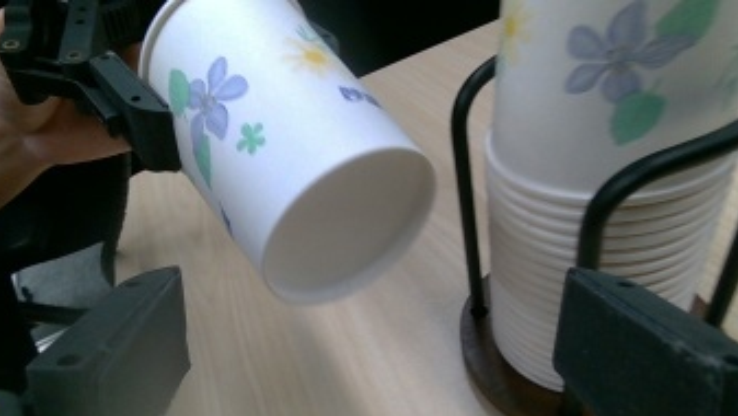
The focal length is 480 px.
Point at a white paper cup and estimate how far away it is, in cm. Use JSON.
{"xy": [309, 174], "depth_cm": 10.6}
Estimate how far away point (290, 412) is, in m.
0.239
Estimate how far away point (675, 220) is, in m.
0.134
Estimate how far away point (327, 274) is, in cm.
13.5
